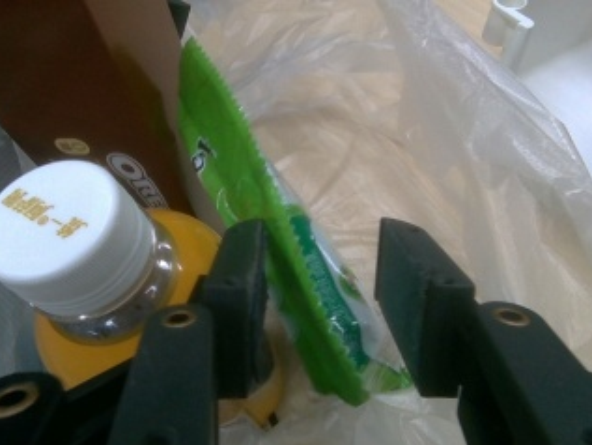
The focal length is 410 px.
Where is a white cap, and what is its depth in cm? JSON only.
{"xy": [66, 229], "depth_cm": 7.7}
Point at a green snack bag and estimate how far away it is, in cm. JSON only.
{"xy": [322, 305], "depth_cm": 11.7}
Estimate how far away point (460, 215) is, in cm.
25.7
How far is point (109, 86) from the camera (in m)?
0.12
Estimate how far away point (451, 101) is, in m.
0.18
